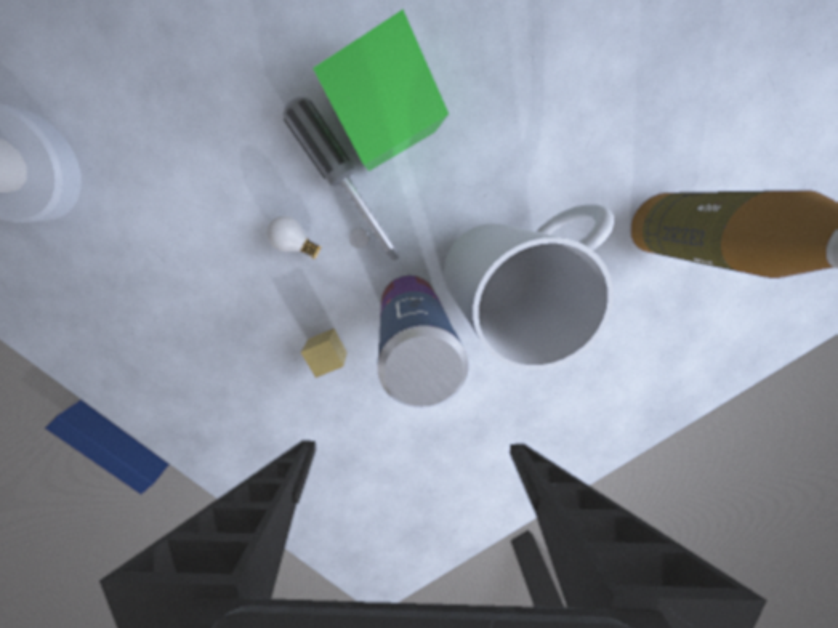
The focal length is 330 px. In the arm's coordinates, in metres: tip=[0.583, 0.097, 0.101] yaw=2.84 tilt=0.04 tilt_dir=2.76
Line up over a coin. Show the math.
Coin: at (358, 237)
Spot straight below the gripper: (404, 377)
Error right in the picture ≈ -0.035 m
Error up in the picture ≈ 0.063 m
Picture right, in the arm's axes = (cos(yaw), sin(yaw)) = (cos(2.84), sin(2.84)) = (-0.955, 0.297)
Picture up, in the arm's axes = (-sin(yaw), cos(yaw)) = (-0.297, -0.955)
Move = error right × picture right + error up × picture up = -0.035 × (-0.955, 0.297) + 0.063 × (-0.297, -0.955) = (0.015, -0.071) m
Goal = tip + move = (0.583, 0.097) + (0.015, -0.071) = (0.598, 0.026) m
Distance to move = √(0.015² + (-0.071)²) = 0.073 m
Already lined up (within 0.02 m)? 0.073 ≥ 0.02, so no
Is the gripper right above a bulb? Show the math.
Bulb: at (290, 237)
Spot straight below the gripper: (404, 377)
Error right in the picture ≈ -0.088 m
Error up in the picture ≈ 0.067 m
Picture right, in the arm's axes = (cos(yaw), sin(yaw)) = (cos(2.84), sin(2.84)) = (-0.955, 0.297)
Picture up, in the arm's axes = (-sin(yaw), cos(yaw)) = (-0.297, -0.955)
Move = error right × picture right + error up × picture up = -0.088 × (-0.955, 0.297) + 0.067 × (-0.297, -0.955) = (0.064, -0.090) m
Goal = tip + move = (0.583, 0.097) + (0.064, -0.090) = (0.647, 0.007) m
Distance to move = √(0.064² + (-0.090)²) = 0.110 m
Lined up (within 0.02 m)? 0.110 ≥ 0.02, so no
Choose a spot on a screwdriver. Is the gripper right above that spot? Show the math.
Screwdriver: at (330, 161)
Spot straight below the gripper: (404, 377)
Error right in the picture ≈ -0.053 m
Error up in the picture ≈ 0.125 m
Picture right, in the arm's axes = (cos(yaw), sin(yaw)) = (cos(2.84), sin(2.84)) = (-0.955, 0.297)
Picture up, in the arm's axes = (-sin(yaw), cos(yaw)) = (-0.297, -0.955)
Move = error right × picture right + error up × picture up = -0.053 × (-0.955, 0.297) + 0.125 × (-0.297, -0.955) = (0.013, -0.135) m
Goal = tip + move = (0.583, 0.097) + (0.013, -0.135) = (0.596, -0.038) m
Distance to move = √(0.013² + (-0.135)²) = 0.136 m
Lined up (within 0.02 m)? 0.136 ≥ 0.02, so no
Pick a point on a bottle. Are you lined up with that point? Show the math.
Bottle: at (742, 229)
Spot straight below the gripper: (404, 377)
Error right in the picture ≈ 0.211 m
Error up in the picture ≈ 0.077 m
Picture right, in the arm's axes = (cos(yaw), sin(yaw)) = (cos(2.84), sin(2.84)) = (-0.955, 0.297)
Picture up, in the arm's axes = (-sin(yaw), cos(yaw)) = (-0.297, -0.955)
Move = error right × picture right + error up × picture up = 0.211 × (-0.955, 0.297) + 0.077 × (-0.297, -0.955) = (-0.224, -0.011) m
Goal = tip + move = (0.583, 0.097) + (-0.224, -0.011) = (0.359, 0.086) m
Distance to move = √((-0.224)² + (-0.011)²) = 0.224 m
Lined up (within 0.02 m)? 0.224 ≥ 0.02, so no
